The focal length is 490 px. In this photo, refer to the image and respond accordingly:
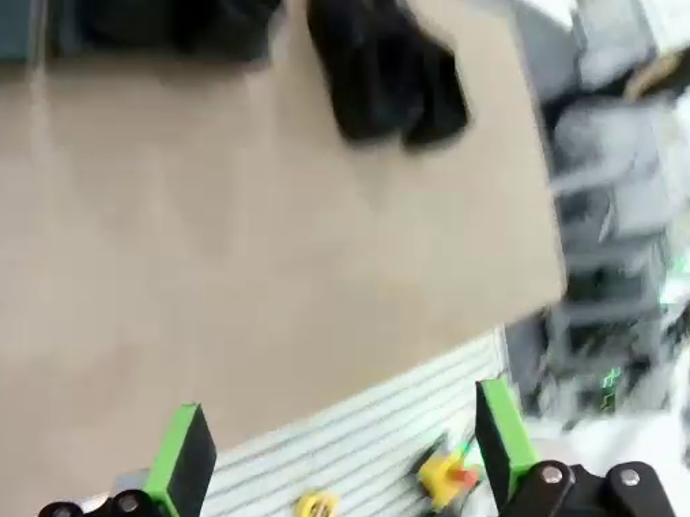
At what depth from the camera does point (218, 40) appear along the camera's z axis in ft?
1.212

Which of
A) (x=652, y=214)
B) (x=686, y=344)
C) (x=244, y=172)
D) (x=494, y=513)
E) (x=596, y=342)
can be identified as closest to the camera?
(x=244, y=172)

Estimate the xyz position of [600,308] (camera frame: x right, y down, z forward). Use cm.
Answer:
(137.7, 26.3, 241.5)

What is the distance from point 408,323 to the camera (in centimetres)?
64.6

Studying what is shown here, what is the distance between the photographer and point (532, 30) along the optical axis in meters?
3.541

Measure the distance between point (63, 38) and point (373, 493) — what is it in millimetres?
762

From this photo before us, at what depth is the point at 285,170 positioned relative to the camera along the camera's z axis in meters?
0.542

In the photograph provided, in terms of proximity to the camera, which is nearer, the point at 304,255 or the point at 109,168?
the point at 109,168

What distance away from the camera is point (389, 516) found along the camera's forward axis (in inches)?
30.38

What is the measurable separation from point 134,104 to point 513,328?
2404 millimetres

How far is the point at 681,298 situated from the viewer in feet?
7.024

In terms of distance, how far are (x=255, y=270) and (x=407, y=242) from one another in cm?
23.9

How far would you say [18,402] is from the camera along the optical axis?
335 millimetres

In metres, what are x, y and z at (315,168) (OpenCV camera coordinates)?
(-0.035, -0.105, 0.569)

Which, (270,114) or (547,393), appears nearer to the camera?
(270,114)

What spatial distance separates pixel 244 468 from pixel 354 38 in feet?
1.843

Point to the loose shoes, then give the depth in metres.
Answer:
[384, 60], 0.559 metres

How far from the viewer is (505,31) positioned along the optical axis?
0.938m
